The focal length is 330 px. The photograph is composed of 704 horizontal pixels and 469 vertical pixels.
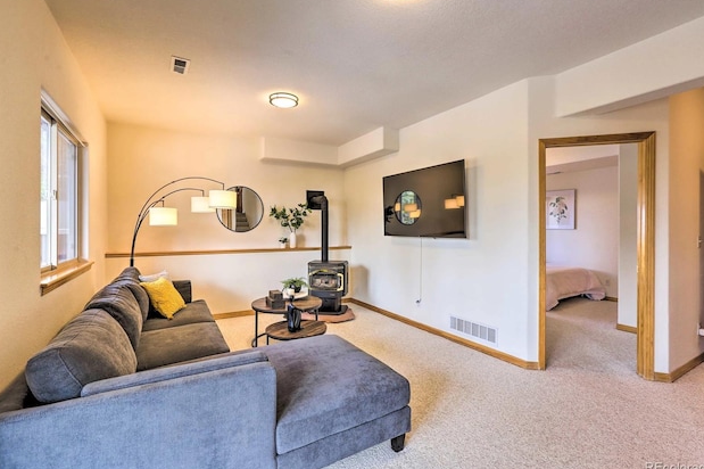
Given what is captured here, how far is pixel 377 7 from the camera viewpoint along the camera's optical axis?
200 centimetres

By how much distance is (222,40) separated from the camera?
2.36 m

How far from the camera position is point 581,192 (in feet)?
21.0

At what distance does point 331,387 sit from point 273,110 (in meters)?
3.14

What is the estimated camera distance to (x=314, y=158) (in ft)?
17.4

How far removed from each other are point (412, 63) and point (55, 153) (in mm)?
2778

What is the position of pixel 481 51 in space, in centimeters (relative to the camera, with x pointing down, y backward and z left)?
(-139, -252, -99)

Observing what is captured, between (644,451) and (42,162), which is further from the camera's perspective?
(42,162)

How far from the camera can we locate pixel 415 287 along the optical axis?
4.40 m

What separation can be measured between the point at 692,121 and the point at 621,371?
7.77 feet

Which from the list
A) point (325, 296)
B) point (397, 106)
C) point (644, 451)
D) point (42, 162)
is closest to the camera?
point (644, 451)

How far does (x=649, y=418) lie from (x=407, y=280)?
2.72 m

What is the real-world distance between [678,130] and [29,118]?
15.2ft

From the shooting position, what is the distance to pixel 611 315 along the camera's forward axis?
477 cm

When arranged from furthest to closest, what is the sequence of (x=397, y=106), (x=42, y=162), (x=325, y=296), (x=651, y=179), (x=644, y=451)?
1. (x=325, y=296)
2. (x=397, y=106)
3. (x=651, y=179)
4. (x=42, y=162)
5. (x=644, y=451)

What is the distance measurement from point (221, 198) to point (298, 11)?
212 cm

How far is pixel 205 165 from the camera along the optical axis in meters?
4.85

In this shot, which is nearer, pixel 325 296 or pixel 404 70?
pixel 404 70

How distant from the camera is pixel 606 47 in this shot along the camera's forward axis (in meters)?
2.45

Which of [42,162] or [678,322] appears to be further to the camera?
[678,322]

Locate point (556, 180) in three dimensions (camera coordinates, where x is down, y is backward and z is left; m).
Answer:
(-1.12, -6.82, -4.24)

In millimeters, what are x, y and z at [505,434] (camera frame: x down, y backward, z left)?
(1247, -2062, -960)

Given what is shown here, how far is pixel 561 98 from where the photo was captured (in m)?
2.89
